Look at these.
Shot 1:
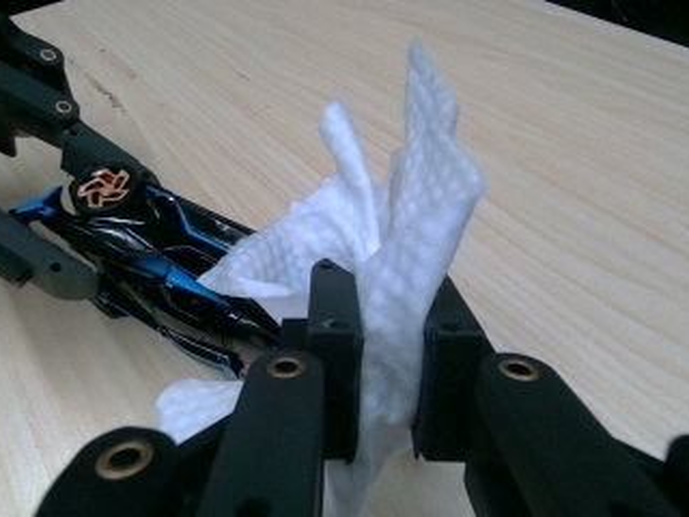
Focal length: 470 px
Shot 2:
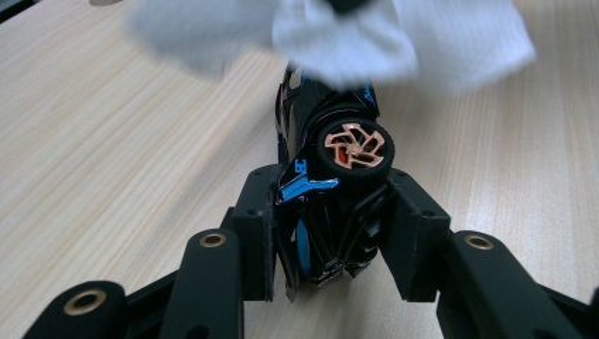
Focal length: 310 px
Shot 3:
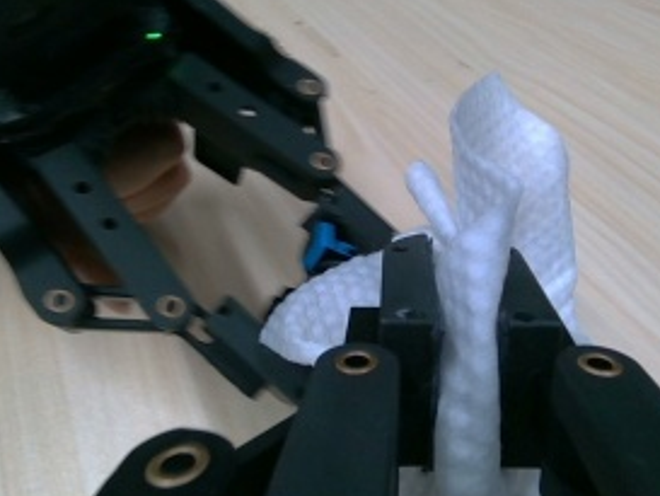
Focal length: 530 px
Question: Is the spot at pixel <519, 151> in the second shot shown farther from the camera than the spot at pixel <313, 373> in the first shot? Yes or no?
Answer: Yes.

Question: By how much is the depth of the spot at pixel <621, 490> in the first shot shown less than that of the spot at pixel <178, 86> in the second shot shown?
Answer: 0.169 m.

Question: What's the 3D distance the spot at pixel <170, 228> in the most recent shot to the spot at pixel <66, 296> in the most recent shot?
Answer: 0.114 m.

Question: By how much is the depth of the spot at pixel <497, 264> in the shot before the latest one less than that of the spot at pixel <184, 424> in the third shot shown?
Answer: 0.117 m.

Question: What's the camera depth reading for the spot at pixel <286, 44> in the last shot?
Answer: 0.332 m.

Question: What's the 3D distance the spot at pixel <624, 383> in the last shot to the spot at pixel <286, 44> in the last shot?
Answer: 0.314 m.

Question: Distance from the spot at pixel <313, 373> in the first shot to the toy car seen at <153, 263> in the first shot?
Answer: 0.100 m.

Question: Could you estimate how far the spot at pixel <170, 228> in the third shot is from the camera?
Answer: 0.236 m.

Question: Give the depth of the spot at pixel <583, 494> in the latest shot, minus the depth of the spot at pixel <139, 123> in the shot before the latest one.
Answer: -0.141 m.

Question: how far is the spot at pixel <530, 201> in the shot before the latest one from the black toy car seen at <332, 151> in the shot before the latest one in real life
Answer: 0.119 m.

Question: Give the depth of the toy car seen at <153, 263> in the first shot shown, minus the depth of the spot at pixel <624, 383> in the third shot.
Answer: 0.087 m.

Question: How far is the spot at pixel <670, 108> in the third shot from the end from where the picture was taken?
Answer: 0.292 m.

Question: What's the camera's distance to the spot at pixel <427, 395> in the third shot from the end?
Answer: 0.078 m.

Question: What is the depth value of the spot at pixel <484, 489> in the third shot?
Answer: 0.076 m.

